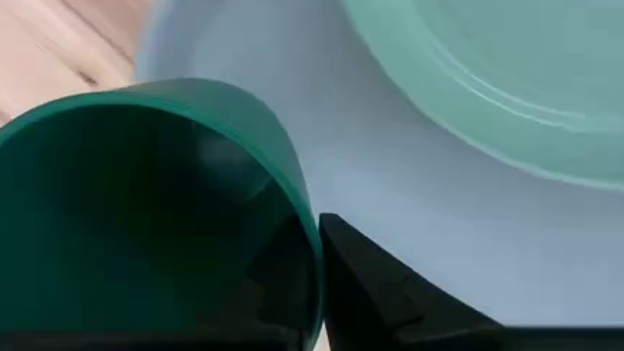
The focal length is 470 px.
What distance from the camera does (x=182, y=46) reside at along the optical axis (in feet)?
0.75

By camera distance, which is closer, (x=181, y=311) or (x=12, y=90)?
(x=181, y=311)

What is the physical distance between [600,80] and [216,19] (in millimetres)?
179

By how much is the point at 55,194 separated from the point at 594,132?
21.1 centimetres

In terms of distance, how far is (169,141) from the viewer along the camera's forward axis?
157 millimetres

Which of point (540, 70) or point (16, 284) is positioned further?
point (540, 70)

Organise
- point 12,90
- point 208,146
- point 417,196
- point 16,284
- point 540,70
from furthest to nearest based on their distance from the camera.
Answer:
point 12,90 > point 417,196 > point 540,70 > point 208,146 > point 16,284

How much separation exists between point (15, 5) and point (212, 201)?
18.7 centimetres

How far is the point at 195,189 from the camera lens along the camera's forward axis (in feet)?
0.55

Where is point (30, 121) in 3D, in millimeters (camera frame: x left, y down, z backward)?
(54, -10, -83)

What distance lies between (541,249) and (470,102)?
0.276ft

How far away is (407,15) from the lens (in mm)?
206

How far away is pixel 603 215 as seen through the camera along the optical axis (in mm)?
227

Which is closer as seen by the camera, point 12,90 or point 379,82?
point 379,82

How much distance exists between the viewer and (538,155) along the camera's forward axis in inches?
7.90

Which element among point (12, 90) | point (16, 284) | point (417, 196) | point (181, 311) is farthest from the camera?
point (12, 90)

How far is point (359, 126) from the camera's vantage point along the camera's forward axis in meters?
0.23

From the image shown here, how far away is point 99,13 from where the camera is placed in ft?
0.79

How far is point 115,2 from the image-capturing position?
23.7cm

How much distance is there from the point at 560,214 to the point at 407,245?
72mm

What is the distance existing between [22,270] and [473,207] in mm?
195

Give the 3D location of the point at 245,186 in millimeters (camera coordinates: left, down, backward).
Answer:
(25, 4, -171)

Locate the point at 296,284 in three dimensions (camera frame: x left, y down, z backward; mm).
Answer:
(2, 17, -72)
